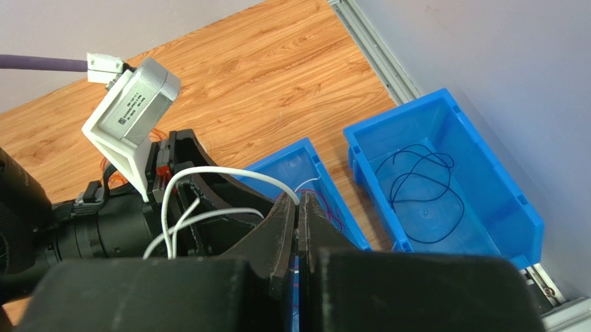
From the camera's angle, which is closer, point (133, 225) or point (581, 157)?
point (133, 225)

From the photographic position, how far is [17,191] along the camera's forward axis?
174 millimetres

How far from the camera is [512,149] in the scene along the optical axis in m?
0.435

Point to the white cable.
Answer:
(225, 170)

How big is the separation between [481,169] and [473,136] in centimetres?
4.4

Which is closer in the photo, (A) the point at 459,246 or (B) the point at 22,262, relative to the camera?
(B) the point at 22,262

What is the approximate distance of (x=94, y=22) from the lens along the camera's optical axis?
639 millimetres

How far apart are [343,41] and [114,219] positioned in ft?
1.854

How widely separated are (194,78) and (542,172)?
60.9 cm

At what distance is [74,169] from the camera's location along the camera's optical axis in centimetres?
63.2

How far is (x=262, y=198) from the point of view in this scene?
263mm

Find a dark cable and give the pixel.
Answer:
[419,184]

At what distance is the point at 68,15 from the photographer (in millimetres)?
612

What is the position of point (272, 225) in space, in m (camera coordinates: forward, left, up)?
(0.104, 0.007, -0.019)

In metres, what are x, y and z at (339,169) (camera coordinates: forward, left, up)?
(0.543, -0.071, -0.005)

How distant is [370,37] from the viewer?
69.6cm

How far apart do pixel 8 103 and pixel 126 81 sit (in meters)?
0.769

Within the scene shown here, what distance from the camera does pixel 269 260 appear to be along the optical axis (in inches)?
3.04

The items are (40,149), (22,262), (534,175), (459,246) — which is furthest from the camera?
(40,149)
